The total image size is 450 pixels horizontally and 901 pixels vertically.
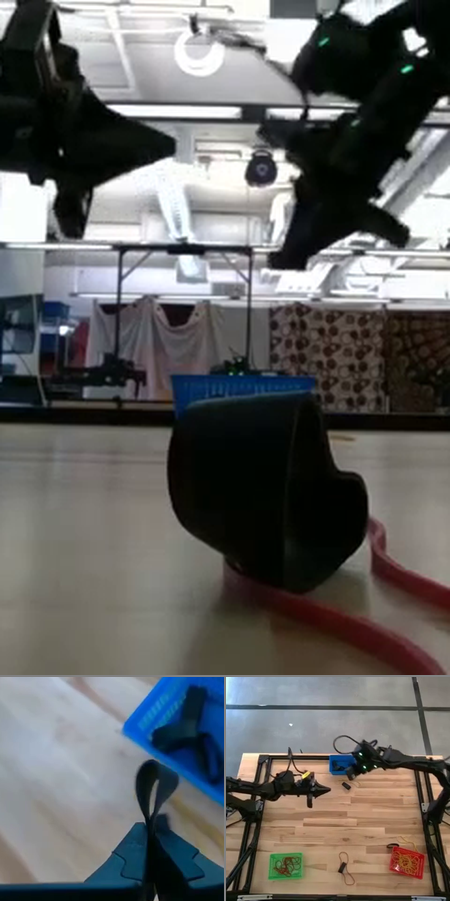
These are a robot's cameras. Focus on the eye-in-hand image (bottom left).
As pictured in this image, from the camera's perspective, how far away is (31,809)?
1.085 ft

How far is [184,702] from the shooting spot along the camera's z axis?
0.858 feet

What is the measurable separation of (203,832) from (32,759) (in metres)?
0.253

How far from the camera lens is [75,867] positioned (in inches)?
11.33

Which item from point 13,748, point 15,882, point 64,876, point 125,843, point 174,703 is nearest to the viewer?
point 125,843

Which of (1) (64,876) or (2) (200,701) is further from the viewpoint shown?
(1) (64,876)

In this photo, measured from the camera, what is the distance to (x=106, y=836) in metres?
0.282

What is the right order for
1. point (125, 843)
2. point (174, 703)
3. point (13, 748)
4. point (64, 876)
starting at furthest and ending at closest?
point (13, 748), point (64, 876), point (174, 703), point (125, 843)

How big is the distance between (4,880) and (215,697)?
0.346 meters

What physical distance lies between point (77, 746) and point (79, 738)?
0.035 ft

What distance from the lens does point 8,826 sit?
33.9cm

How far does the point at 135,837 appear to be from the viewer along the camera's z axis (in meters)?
0.084

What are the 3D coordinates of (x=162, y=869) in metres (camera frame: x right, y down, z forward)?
(0.017, 0.026, 0.077)

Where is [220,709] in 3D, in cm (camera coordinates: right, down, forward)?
(12.4, -9.1, 26.3)

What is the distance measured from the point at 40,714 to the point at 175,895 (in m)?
0.356

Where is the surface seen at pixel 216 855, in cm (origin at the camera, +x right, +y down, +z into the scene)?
(10.8, 6.9, 23.4)

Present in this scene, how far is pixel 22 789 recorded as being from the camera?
344 mm

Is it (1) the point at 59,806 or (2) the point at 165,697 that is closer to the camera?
(2) the point at 165,697

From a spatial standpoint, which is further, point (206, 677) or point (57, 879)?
point (57, 879)

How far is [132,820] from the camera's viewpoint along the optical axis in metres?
0.276

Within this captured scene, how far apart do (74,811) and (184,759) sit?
5.88 inches

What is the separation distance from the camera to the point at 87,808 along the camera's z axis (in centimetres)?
30.1

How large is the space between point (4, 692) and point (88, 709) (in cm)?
17.0
